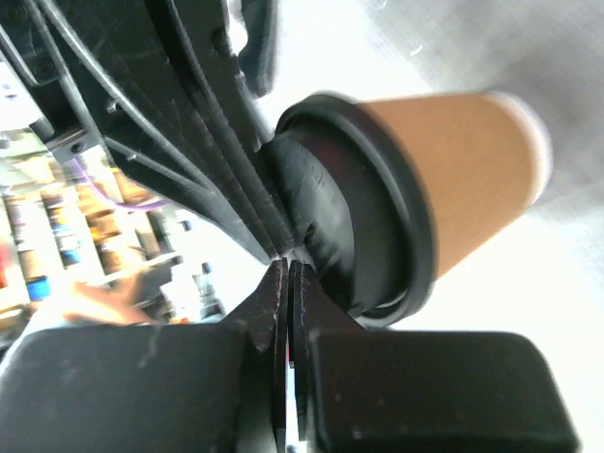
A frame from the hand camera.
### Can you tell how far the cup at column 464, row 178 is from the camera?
Close to 12.7 cm.

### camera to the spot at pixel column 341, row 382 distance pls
3.2 cm or so.

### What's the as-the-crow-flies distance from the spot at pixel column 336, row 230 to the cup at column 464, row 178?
roughly 4.8 cm

